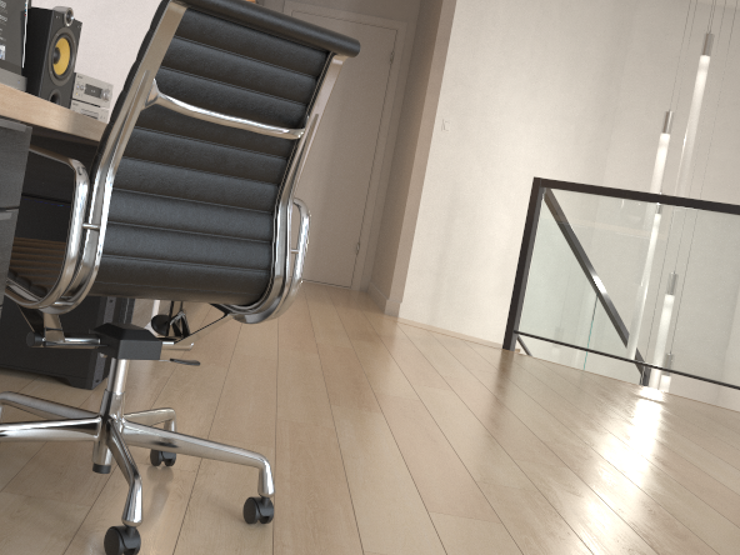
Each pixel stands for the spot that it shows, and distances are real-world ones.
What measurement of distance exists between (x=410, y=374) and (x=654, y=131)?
4833 mm

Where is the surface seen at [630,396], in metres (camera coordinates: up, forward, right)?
(-0.56, 5.34, 1.23)

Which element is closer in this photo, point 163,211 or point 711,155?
point 163,211

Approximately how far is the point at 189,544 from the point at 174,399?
1.29m

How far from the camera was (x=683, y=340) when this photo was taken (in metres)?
5.76

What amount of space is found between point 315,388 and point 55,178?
1.20m

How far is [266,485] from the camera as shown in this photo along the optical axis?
7.29 ft

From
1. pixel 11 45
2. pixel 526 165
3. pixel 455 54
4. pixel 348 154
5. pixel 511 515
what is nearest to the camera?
pixel 511 515

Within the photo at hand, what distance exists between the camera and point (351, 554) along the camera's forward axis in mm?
2184

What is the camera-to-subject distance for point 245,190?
2.17 m

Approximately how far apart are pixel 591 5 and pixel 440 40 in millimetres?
1733

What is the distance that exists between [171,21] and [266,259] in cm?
57

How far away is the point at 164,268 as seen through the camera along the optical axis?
2.04m

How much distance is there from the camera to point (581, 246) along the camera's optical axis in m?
6.16

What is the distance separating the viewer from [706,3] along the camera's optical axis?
8.72m

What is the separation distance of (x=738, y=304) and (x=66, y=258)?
14.5 feet

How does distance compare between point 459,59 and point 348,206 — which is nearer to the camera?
point 459,59

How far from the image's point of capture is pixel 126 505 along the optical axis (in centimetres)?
190

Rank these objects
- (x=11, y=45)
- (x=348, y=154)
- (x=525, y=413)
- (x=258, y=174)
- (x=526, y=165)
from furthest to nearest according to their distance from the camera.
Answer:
1. (x=348, y=154)
2. (x=526, y=165)
3. (x=525, y=413)
4. (x=11, y=45)
5. (x=258, y=174)

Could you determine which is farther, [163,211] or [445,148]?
[445,148]

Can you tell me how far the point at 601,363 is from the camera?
287 inches

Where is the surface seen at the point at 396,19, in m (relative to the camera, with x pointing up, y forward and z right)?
(2.01, 8.59, 0.21)

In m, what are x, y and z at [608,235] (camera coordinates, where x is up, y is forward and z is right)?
(0.23, 6.07, 1.29)
